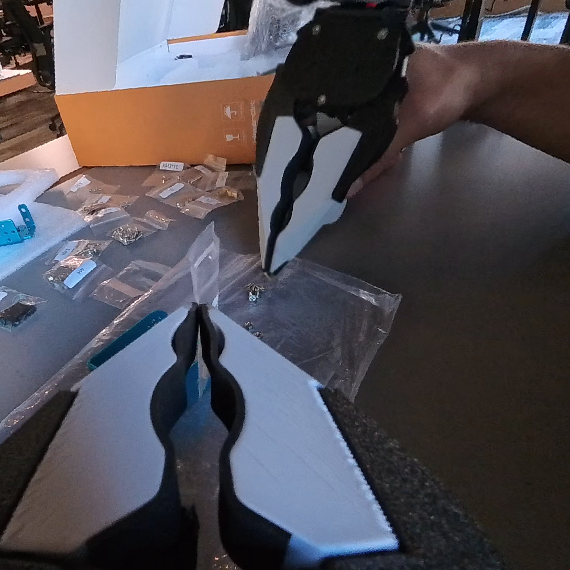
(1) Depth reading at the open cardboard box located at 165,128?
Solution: About 50.0 centimetres
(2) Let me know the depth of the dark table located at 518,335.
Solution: About 27.3 centimetres
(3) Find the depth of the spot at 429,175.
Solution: About 45.8 centimetres
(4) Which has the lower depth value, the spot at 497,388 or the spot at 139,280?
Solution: The spot at 497,388
